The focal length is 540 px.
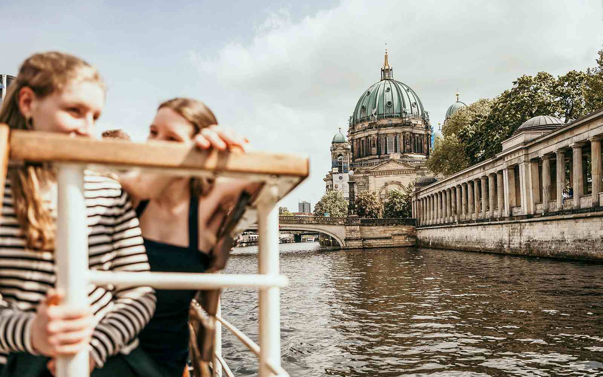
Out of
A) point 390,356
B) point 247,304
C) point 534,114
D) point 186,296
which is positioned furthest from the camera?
point 534,114

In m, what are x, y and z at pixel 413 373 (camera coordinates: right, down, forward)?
(1.65, 2.73, 7.95)

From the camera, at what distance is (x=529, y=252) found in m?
27.8

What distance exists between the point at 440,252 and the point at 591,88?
16.9 metres

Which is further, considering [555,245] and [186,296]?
[555,245]

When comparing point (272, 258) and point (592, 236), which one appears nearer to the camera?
point (272, 258)

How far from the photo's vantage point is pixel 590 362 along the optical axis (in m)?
7.82

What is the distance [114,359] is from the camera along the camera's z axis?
1737 mm

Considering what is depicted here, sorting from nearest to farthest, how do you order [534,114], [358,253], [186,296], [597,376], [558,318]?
[186,296] → [597,376] → [558,318] → [534,114] → [358,253]

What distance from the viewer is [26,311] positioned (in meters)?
1.59

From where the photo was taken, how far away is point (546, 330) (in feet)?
32.8

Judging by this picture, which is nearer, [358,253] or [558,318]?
[558,318]

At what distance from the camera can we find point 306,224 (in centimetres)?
5675

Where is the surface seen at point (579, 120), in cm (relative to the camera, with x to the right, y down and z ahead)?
(1263, -309, 2445)

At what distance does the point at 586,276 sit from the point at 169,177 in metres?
17.3

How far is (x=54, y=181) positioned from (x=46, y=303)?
0.45m

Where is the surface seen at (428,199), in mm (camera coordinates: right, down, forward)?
(14132, 1193, 59875)

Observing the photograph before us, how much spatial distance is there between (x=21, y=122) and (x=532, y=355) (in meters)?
8.72

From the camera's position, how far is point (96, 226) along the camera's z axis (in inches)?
68.2

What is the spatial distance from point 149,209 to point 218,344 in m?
1.51

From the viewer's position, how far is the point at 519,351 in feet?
29.1

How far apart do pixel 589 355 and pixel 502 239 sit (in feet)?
82.4

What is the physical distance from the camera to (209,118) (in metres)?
2.11
